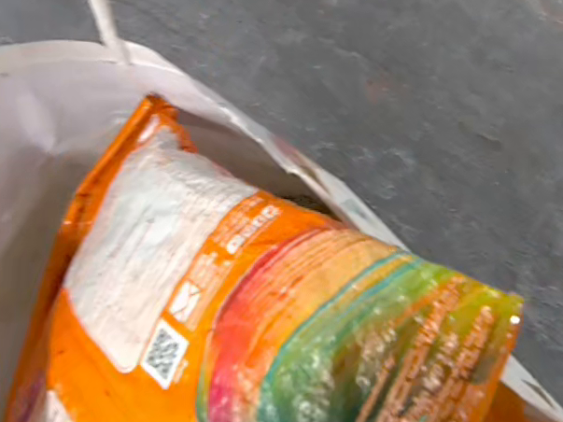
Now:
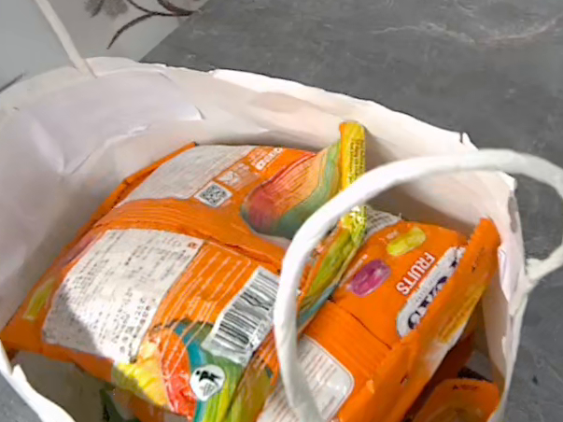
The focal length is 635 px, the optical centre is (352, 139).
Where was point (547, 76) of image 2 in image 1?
out of view
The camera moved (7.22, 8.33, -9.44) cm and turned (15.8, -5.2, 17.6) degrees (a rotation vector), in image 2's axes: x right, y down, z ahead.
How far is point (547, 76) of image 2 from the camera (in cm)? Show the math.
Match in image 1: out of view, so can't triangulate
Estimated depth ≈ 55.5 cm
